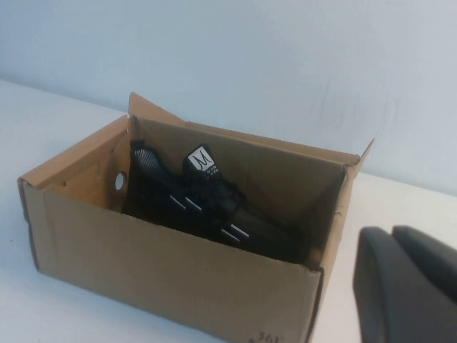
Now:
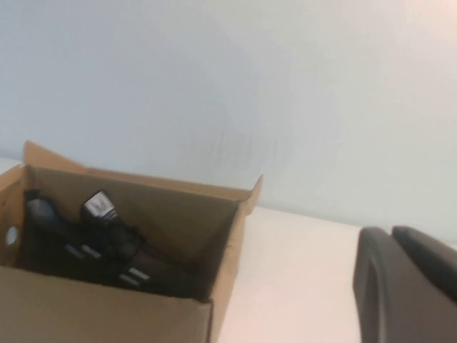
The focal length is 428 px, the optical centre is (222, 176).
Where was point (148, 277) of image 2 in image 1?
[247, 235]
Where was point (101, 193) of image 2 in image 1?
[202, 147]
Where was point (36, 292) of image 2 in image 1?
[143, 240]
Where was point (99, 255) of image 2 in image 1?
[200, 209]
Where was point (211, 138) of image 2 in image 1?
[316, 95]
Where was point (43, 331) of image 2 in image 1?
[148, 278]
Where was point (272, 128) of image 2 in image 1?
[387, 85]
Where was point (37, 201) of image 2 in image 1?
[143, 151]
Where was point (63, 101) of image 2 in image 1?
[167, 52]
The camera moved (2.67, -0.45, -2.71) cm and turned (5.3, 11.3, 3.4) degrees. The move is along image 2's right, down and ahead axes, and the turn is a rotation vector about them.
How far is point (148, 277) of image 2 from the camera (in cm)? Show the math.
Same point in image 1: (247, 235)
Lens distortion: small
Without the rotation = (247, 235) rotated by (-5.3, -11.3, -3.4) degrees = (167, 278)
Disparity in x = 167 − 148 = 19 px
Pixels from centre = 167 − 222 = -55 px
Depth = (focal length × move right − pixels from centre × move ahead) ÷ disparity = (428 × 2.67 − (-55) × (-2.71)) ÷ 19 = (1142.76 − 149.05) ÷ 19 = 993.71 ÷ 19 = 52.3 cm
